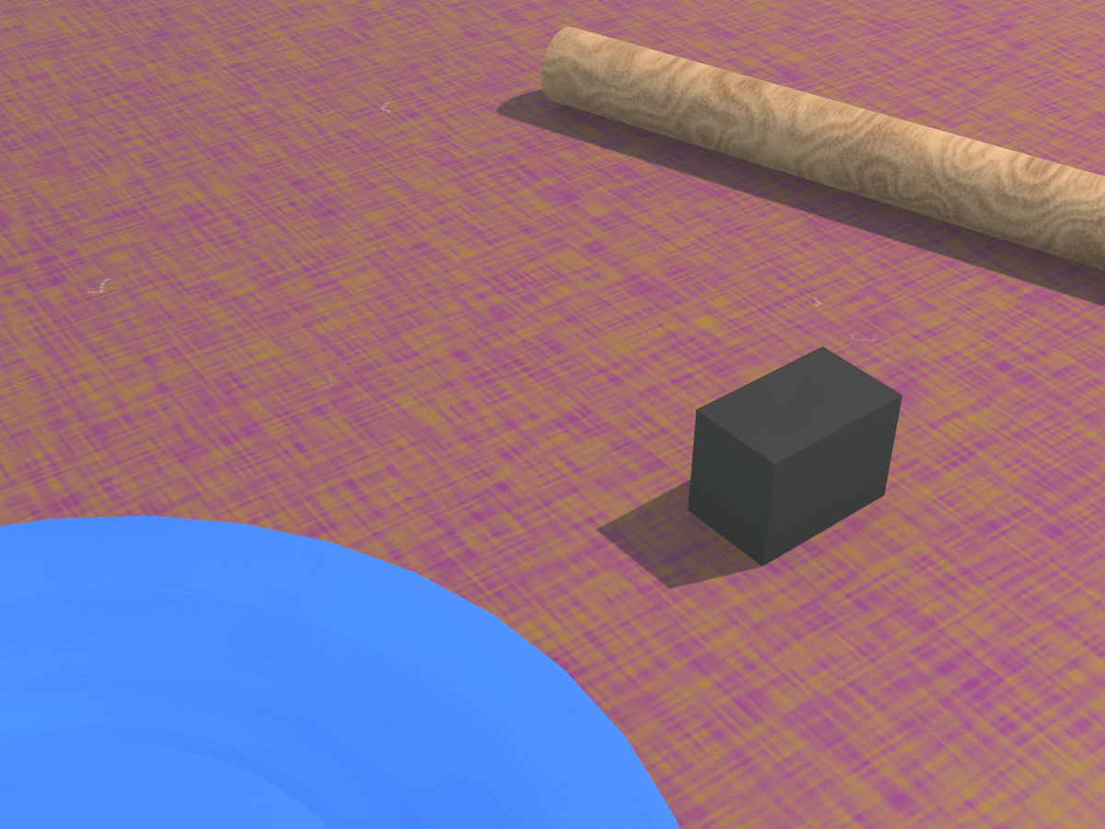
The distance separating the block seen at <792, 453> and the surface at <161, 819> is roughly 145 millimetres.
In camera coordinates, the block seen at <792, 453> has a depth of 332 millimetres.
The surface at <994, 151> is at a depth of 449 millimetres.
